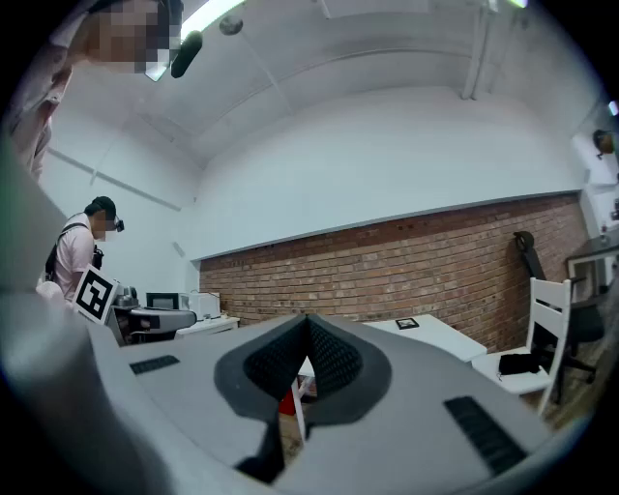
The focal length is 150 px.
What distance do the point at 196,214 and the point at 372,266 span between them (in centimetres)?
224.2

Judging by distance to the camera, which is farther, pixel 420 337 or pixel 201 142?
pixel 201 142

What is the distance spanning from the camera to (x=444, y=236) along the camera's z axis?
32.23 inches

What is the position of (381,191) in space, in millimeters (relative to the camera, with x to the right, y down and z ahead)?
(488, -369, 918)

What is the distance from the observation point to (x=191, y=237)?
1.645 m

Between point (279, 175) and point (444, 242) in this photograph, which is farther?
point (279, 175)

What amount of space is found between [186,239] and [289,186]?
159.0 centimetres

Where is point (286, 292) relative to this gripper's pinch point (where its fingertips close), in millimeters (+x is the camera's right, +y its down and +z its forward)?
(-191, 335, 1048)

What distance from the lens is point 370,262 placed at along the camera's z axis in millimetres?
978

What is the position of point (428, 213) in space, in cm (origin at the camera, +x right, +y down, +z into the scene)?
(80.2, -21.8, 82.3)

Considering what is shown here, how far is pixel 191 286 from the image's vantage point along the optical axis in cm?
151.1

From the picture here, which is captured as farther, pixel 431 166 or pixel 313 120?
pixel 313 120

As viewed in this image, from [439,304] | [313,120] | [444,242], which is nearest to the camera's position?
[439,304]

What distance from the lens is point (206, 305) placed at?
1.108m

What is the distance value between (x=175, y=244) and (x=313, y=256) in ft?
5.796

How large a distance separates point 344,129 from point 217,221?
5.398 feet

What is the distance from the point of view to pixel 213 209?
61.74 inches

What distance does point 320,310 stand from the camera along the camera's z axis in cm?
102.5

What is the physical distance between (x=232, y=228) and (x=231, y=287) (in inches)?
24.04

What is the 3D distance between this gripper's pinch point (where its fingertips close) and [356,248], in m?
0.989

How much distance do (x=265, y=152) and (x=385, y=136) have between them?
1239 millimetres

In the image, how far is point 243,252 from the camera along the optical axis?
1420mm

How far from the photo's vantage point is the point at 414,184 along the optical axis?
2.766 feet

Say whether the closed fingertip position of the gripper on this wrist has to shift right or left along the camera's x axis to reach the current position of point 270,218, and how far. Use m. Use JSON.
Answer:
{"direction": "left", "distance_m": 0.337}

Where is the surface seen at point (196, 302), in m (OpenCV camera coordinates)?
(-1.005, 0.502, 1.046)

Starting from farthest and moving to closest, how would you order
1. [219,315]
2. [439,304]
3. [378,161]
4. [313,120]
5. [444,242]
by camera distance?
[313,120] > [219,315] > [378,161] > [444,242] > [439,304]

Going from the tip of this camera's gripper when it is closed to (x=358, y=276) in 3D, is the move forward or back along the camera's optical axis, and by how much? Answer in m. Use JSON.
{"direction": "forward", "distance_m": 0.883}
